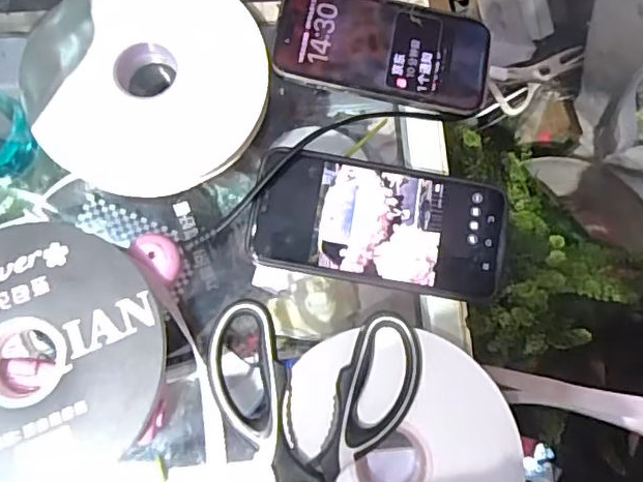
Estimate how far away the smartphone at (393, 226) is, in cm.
37.6
